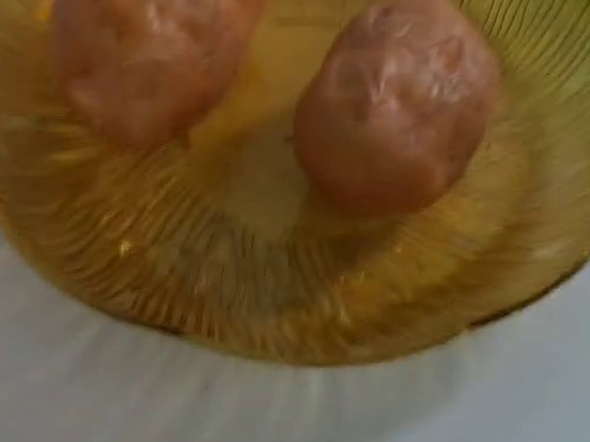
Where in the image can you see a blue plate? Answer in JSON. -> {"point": null}
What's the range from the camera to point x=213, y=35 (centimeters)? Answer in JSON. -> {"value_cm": 34.6}
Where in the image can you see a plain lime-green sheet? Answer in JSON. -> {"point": null}
